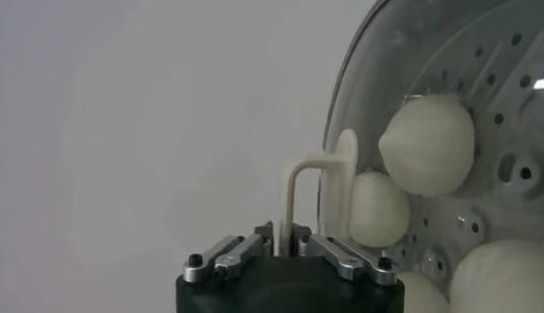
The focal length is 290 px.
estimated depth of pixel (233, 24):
18.6 in.
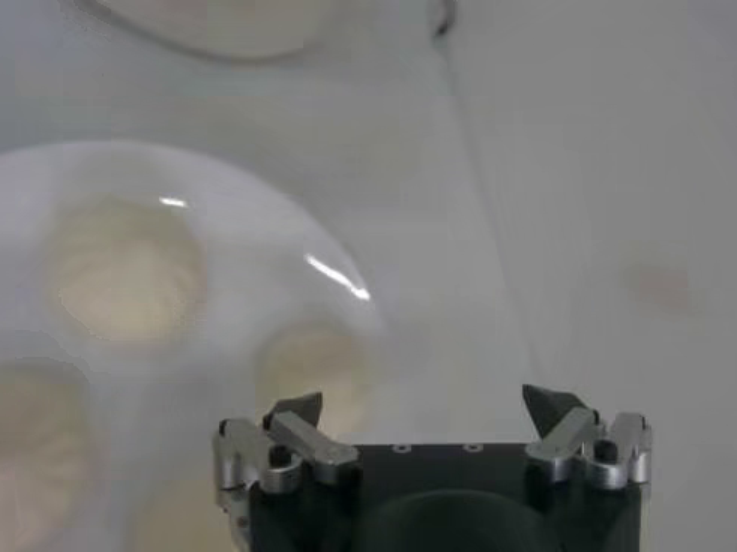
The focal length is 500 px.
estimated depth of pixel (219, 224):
13.6 in.
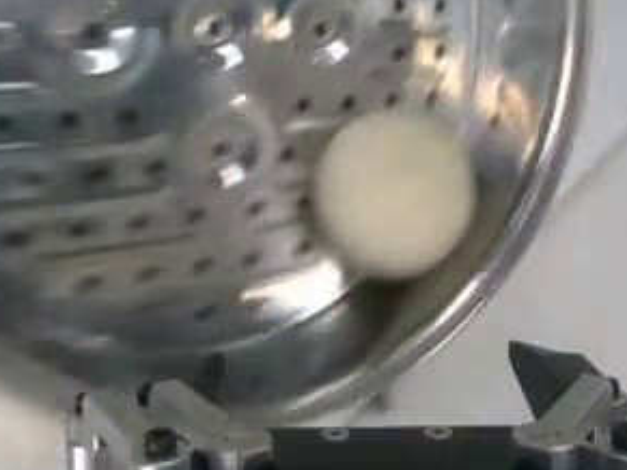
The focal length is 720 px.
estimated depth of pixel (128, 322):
12.5 in.
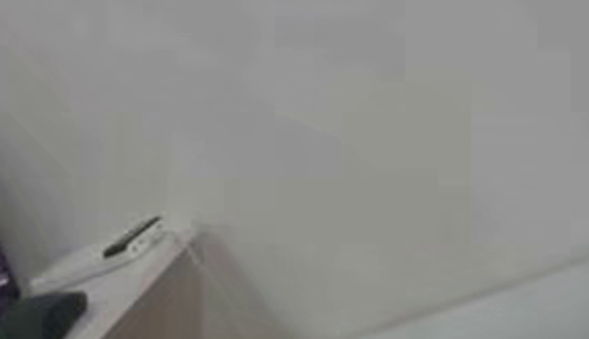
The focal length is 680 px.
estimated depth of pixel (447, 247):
28.9 in.
